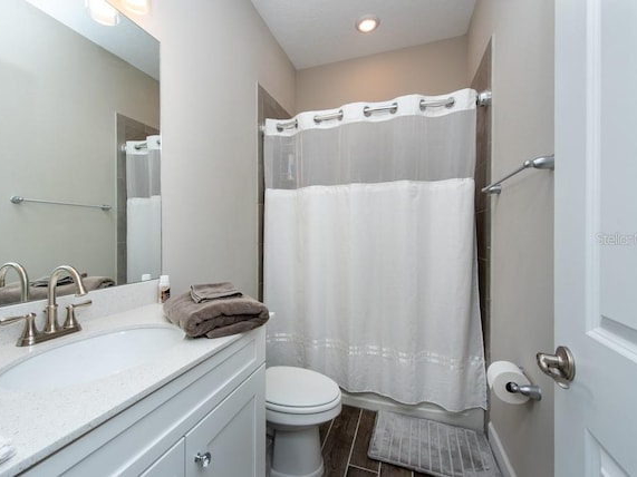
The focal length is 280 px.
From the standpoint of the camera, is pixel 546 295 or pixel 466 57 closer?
pixel 546 295

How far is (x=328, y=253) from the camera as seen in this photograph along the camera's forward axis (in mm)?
1817

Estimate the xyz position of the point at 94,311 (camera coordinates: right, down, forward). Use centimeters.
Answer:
(-76, 25, 92)

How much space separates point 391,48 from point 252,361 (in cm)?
240

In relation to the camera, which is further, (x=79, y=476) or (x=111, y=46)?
(x=111, y=46)

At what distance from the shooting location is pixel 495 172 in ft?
4.70

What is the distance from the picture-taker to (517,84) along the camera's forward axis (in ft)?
3.97

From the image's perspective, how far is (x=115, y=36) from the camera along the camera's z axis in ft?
3.32

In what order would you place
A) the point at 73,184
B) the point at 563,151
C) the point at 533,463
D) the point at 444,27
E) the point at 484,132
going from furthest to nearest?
the point at 444,27
the point at 484,132
the point at 533,463
the point at 73,184
the point at 563,151

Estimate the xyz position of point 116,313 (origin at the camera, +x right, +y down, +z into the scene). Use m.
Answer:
(-0.74, 0.27, 0.99)

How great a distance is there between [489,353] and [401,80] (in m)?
1.98

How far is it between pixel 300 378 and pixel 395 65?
232 cm

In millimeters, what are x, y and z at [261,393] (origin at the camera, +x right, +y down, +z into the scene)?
(-214, 575, 1037)

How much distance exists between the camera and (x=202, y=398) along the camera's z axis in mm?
721

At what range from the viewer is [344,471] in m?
1.38

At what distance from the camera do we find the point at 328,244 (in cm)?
182

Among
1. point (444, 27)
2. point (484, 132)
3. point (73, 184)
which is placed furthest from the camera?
point (444, 27)

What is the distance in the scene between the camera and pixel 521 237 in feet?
3.81

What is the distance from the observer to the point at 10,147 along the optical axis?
2.45ft

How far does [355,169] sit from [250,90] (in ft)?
2.73

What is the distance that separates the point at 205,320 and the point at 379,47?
234cm

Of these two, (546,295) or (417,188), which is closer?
(546,295)

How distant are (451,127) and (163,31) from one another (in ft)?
4.86
